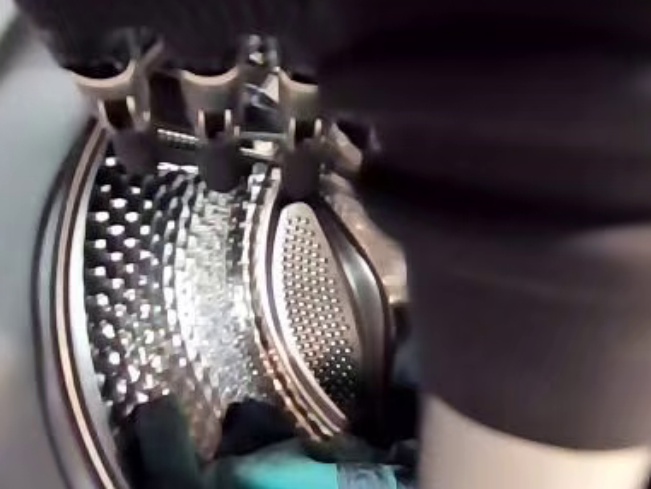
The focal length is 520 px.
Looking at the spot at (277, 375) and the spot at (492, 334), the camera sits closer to the spot at (492, 334).
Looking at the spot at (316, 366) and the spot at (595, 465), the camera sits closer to the spot at (595, 465).
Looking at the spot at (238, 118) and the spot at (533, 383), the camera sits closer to the spot at (533, 383).
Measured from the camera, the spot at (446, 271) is 6.2cm away.
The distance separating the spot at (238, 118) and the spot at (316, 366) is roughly 56.3cm.
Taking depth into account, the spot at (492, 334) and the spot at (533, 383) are 0.8cm apart.
